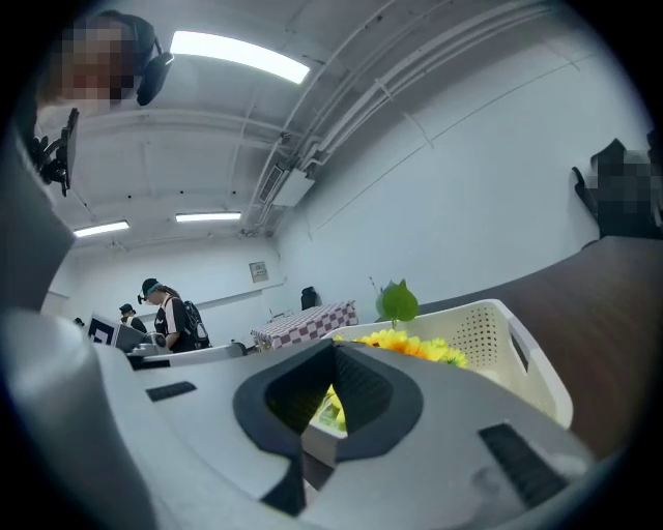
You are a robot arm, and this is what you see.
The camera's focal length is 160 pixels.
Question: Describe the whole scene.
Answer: A gripper is in the foreground, in front of a pale plastic basket holding yellow flowers and a green leaf on a dark brown table. Behind it is a white room with ceiling lights and exposed pipes, a table with a checkered cover, and people wearing caps and working in the background.

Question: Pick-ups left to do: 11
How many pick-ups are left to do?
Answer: 11 pick-ups

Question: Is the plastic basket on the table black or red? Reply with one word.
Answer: White

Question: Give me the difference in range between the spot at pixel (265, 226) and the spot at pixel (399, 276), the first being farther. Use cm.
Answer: roughly 210 centimeters

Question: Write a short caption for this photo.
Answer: A gripper reaches toward a basket of yellow flowers in a bright white workroom.

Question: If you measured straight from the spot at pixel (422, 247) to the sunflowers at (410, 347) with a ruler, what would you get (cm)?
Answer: roughly 176 centimeters

